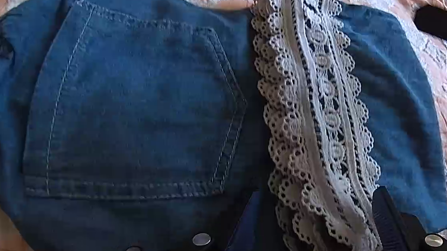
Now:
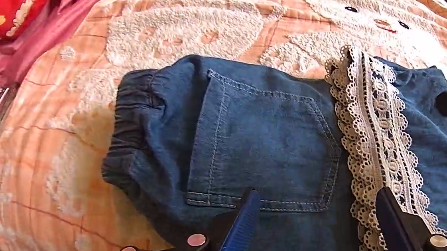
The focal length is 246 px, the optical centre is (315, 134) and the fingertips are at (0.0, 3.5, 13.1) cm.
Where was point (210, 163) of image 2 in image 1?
[49, 129]
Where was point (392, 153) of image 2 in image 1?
[331, 101]
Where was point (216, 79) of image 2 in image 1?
[82, 7]
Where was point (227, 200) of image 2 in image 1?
[70, 187]
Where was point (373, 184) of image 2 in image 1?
[303, 146]
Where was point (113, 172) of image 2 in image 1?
out of view
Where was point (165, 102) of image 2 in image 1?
[13, 47]
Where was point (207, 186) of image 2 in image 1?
[45, 166]
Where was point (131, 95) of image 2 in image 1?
out of view
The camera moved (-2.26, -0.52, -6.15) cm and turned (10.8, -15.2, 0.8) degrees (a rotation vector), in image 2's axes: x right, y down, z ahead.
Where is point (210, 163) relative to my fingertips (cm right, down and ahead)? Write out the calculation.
In image 1: (49, 129)
Lens distortion: too large to triangulate
Estimated depth: about 13.8 cm
Right of the camera: about -6.3 cm
Down from the camera: about 1.8 cm
Offset = (right, down, depth) - fingertips = (-6.3, 1.8, 13.8) - (0.0, 3.5, 13.1) = (-6.3, -1.7, 0.7) cm
If I closed now, would that point be between the fingertips? no
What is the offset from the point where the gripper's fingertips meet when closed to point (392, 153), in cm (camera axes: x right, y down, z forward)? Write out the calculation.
In image 1: (331, 101)
Lens distortion: small
Without the rotation = (331, 101) rotated by (-10.8, 15.2, -0.8) degrees = (399, 147)
Shift in x = 399 - 392 = 7 px, too small to triangulate
Estimated depth: about 20.1 cm
Right of the camera: about 6.5 cm
Down from the camera: about 1.6 cm
Offset = (right, down, depth) - fingertips = (6.5, 1.6, 20.1) - (0.0, 3.5, 13.1) = (6.5, -1.9, 7.0) cm
If I closed now, would that point be between the fingertips? no
